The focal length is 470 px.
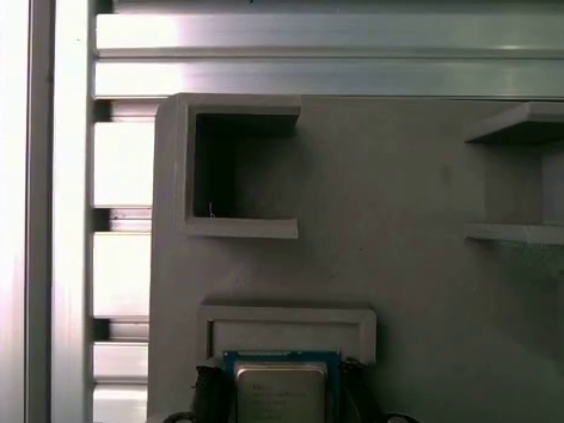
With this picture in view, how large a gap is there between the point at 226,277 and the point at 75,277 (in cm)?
5.6

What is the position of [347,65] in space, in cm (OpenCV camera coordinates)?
(2.4, -5.3, 17.2)

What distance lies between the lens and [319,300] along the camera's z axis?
165mm

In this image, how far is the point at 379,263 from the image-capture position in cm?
16.6

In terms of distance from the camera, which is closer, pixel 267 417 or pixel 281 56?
pixel 267 417

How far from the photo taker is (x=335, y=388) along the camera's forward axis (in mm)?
147

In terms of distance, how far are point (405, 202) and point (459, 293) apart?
0.036 meters

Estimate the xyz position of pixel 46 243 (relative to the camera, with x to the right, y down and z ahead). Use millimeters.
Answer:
(-87, 12, 170)

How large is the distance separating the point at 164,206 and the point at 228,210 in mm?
23

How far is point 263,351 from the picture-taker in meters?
0.153

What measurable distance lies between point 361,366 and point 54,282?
0.112m

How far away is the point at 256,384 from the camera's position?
0.147m

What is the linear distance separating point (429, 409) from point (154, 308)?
10.1 centimetres

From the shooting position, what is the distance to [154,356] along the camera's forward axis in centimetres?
16.2

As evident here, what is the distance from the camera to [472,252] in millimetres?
167

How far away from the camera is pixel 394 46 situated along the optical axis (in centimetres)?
17.3

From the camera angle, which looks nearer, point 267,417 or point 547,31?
point 267,417

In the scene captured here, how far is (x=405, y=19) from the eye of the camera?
6.80 inches

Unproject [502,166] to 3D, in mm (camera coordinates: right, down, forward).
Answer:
(76, -16, 167)

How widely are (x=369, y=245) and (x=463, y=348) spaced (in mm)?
48
